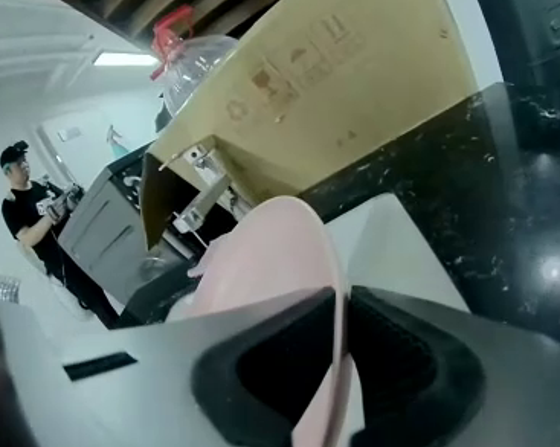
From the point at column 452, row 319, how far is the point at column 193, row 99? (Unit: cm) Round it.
39 centimeters

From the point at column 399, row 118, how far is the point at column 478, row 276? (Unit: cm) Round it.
28 centimeters

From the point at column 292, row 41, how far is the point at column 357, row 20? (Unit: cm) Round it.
9 centimeters

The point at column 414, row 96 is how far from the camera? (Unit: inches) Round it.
11 inches

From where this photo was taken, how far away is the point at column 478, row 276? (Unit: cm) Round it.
12 centimeters

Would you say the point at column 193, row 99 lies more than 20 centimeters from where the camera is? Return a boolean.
true

